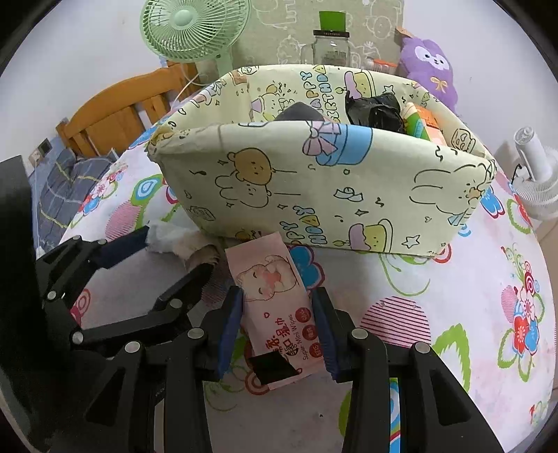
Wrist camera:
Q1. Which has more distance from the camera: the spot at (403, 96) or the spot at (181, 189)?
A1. the spot at (403, 96)

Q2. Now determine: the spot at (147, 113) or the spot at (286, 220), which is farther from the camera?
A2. the spot at (147, 113)

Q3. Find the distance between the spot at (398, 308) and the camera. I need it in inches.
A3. about 4.9in

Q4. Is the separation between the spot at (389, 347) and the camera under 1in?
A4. no

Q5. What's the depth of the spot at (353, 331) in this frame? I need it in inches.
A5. about 3.0in

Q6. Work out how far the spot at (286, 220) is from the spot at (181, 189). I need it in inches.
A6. about 2.6in

